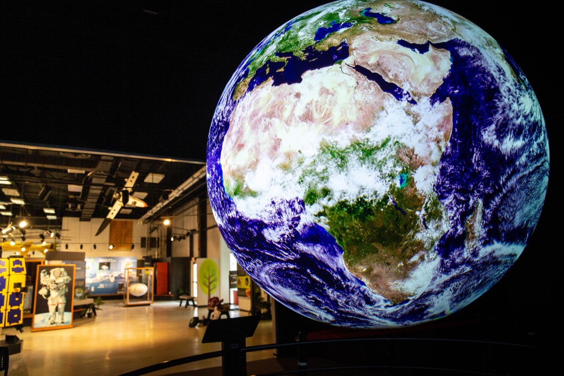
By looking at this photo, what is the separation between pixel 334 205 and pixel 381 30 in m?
0.58

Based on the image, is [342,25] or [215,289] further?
[215,289]

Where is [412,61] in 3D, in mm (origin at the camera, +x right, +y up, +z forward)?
(390, 378, 1127)

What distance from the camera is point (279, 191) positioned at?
111 centimetres

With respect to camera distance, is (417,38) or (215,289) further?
(215,289)

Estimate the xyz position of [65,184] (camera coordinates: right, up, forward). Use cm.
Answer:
(-848, 12, 1474)

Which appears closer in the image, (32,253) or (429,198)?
(429,198)

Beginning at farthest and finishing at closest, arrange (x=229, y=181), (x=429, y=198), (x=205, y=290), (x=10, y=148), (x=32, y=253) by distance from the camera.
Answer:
(x=32, y=253), (x=205, y=290), (x=10, y=148), (x=229, y=181), (x=429, y=198)

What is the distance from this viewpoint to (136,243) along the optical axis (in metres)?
24.6

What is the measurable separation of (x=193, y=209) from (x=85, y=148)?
1699 cm

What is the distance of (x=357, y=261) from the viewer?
1112mm

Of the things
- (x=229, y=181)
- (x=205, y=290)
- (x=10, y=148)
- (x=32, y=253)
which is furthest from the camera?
(x=32, y=253)

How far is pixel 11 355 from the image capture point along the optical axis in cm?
780

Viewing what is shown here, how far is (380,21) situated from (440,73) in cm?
27

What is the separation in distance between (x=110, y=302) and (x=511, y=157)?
22.7 m

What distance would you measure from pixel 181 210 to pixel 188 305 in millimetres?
7273

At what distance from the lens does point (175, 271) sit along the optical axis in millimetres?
20891

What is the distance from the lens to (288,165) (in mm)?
1104

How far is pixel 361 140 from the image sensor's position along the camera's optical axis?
1.05 m

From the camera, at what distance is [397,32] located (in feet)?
3.87

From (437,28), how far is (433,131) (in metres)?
0.40

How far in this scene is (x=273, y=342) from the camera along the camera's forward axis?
689 centimetres

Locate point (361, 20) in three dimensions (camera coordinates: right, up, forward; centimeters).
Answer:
(26, 55, 123)
